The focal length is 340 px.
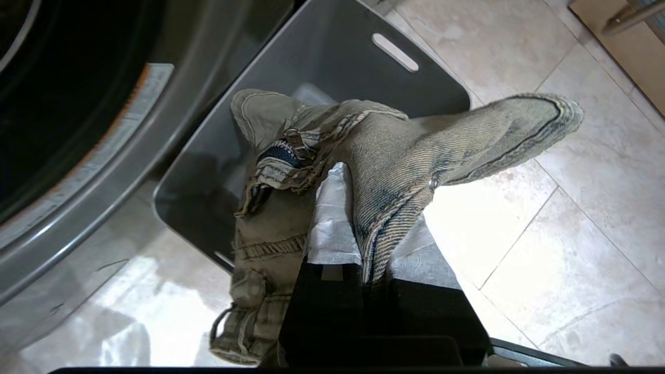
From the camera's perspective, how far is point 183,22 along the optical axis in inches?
12.11

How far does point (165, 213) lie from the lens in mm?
372

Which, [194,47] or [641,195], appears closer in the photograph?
[194,47]

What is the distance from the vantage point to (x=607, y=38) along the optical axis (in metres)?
0.83

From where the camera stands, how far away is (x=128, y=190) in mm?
373

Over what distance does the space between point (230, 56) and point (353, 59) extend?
0.24 metres

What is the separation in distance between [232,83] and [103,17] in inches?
5.49

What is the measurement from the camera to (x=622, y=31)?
2.613ft

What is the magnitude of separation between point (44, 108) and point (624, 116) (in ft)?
3.79

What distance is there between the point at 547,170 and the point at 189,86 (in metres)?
0.81

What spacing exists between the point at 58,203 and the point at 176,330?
38.8 centimetres

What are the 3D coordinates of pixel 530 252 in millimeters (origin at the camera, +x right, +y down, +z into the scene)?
(462, 151, 787)

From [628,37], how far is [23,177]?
1155 mm

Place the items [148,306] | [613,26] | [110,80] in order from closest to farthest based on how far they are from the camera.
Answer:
[110,80]
[148,306]
[613,26]

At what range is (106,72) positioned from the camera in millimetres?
293

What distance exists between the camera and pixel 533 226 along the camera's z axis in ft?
2.60

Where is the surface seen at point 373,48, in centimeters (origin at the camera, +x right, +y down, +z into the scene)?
(5.7, -20.7, 49.2)

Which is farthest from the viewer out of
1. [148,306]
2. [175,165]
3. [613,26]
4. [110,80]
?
[613,26]

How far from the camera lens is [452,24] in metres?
0.81

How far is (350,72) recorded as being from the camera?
0.58 meters

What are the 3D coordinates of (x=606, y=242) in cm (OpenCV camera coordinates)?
(66.8, 13.3, 81.9)

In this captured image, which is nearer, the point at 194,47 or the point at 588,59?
the point at 194,47
